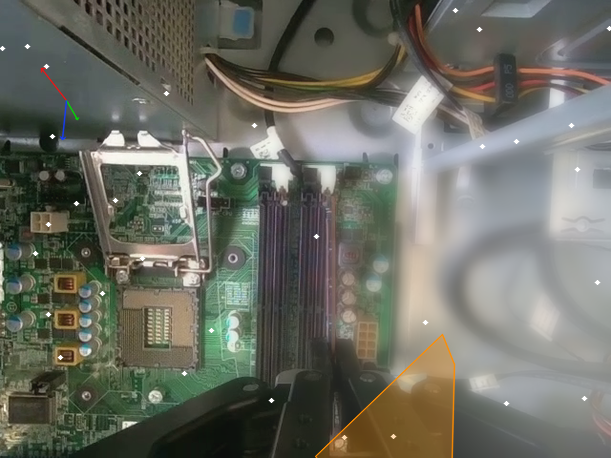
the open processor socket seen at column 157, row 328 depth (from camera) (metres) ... 0.19
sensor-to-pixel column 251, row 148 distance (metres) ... 0.20
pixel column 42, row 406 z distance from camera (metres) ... 0.19
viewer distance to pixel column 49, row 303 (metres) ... 0.19
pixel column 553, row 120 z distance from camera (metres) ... 0.09
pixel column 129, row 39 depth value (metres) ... 0.10
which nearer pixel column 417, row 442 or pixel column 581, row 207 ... pixel column 417, row 442
